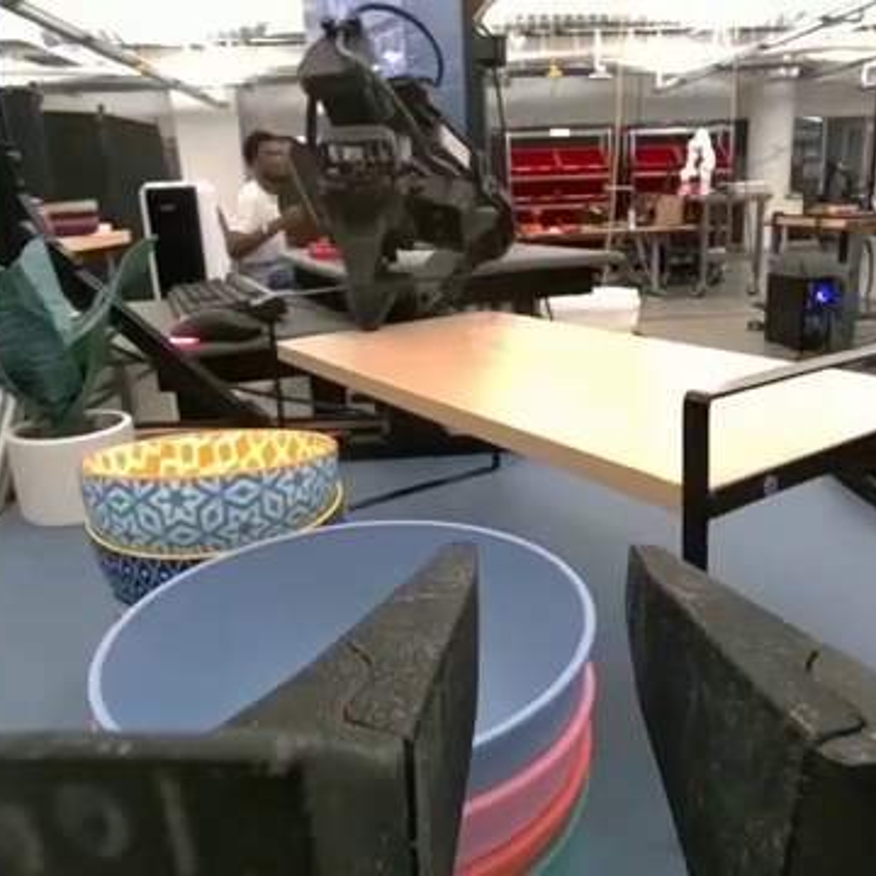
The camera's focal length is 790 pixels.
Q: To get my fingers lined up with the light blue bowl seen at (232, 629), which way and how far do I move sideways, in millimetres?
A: Left: 102 mm
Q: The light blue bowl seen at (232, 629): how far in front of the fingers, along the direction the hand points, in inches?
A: Around 5.9 in
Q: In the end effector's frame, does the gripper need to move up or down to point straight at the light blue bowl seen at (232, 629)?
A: Down
